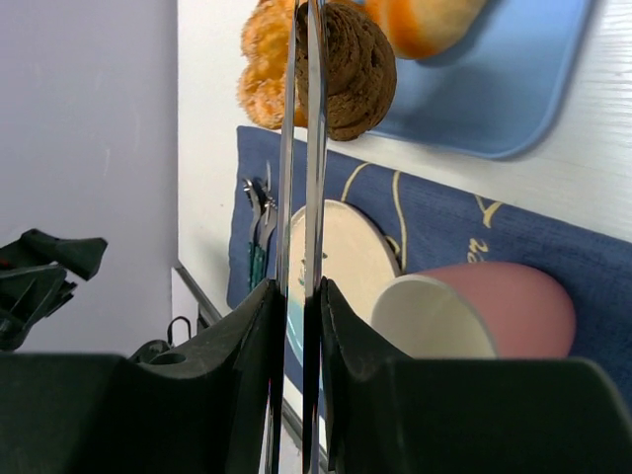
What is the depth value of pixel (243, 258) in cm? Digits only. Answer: 58.3
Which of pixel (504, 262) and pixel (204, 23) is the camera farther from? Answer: pixel (204, 23)
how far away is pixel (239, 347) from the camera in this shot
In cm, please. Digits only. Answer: 8.1
